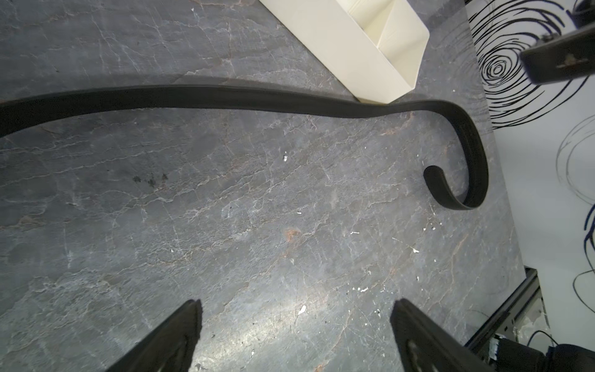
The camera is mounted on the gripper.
Relative to the gripper's current aim, how far over and up or down is the wide black belt near 127,99 in inches? Positive means left and up.
Answer: [5.9, 2.8]
